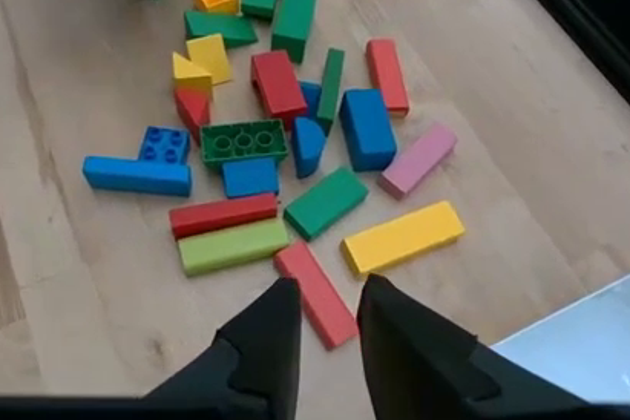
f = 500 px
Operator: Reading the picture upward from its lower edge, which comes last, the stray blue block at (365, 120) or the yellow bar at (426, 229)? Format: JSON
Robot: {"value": "the stray blue block"}
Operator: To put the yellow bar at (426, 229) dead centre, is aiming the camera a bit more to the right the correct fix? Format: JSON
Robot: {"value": "yes"}
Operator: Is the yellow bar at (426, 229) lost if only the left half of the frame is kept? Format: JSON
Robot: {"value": "yes"}
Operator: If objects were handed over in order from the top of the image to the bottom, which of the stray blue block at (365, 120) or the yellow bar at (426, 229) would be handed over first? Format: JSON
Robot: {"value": "the stray blue block"}
